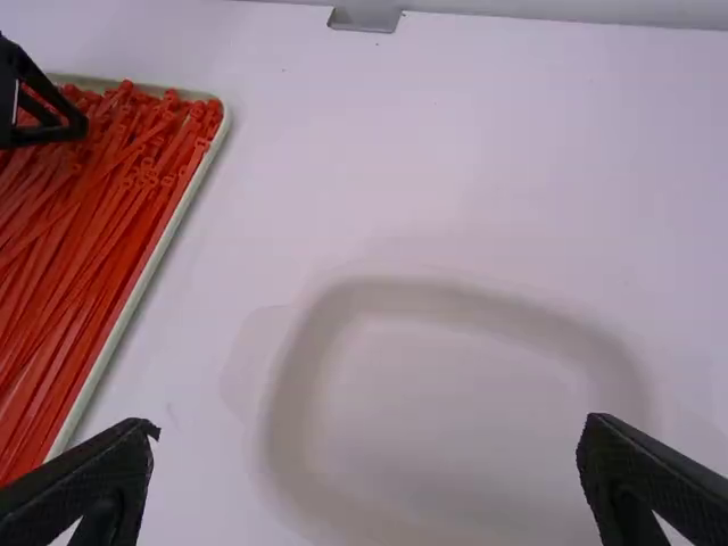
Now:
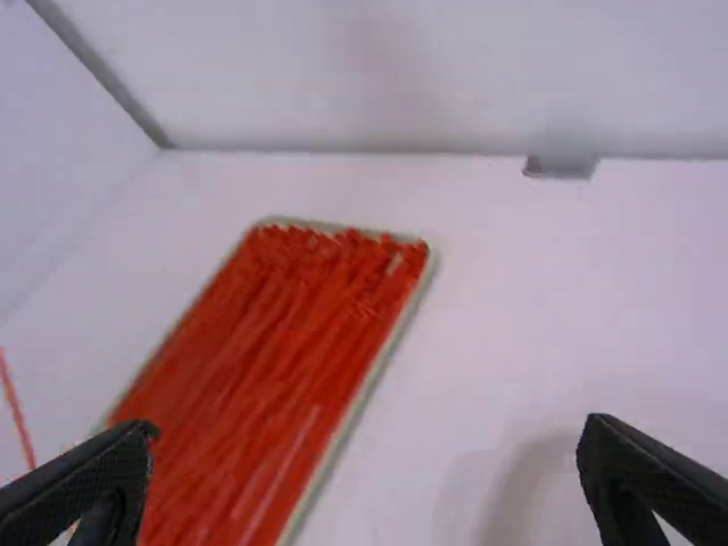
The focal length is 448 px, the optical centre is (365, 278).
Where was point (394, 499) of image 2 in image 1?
[190, 374]
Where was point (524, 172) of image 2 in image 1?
[329, 24]
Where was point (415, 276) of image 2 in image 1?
[208, 139]
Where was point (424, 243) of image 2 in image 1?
[218, 101]
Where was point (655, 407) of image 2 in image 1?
[439, 253]
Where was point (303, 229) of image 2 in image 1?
[61, 84]
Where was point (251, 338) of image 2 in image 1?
[1, 220]
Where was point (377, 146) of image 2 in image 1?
out of view
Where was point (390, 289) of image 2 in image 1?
[178, 153]
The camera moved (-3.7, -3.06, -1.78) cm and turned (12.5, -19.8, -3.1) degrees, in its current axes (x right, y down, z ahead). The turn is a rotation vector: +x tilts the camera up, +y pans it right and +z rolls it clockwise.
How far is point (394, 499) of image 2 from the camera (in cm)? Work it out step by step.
Same point in image 1: (190, 374)
Lens distortion: small
With the camera's turn undone = (190, 374) rotated by (-12.5, 19.8, 3.1) degrees = (340, 467)
Shift in x = 340 − 394 = -54 px
Pixels from centre = 340 − 365 = -25 px
Depth = (focal length × move right − pixels from centre × move ahead) / shift = (448 × (-3.7) − (-25) × (-1.78)) / (-54) = (-1657.6 − 44.5) / (-54) = -1702.1 / (-54) = 31.5 cm
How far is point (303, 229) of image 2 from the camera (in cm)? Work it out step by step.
Same point in image 1: (61, 84)
Lens distortion: small
With the camera's turn undone = (61, 84) rotated by (-12.5, 19.8, 3.1) degrees = (268, 201)
Shift in x = 268 − 303 = -35 px
Pixels from centre = 268 − 365 = -97 px
Depth = (focal length × move right − pixels from centre × move ahead) / shift = (448 × (-3.7) − (-97) × (-1.78)) / (-35) = (-1657.6 − 172.66) / (-35) = -1830.26 / (-35) = 52.3 cm
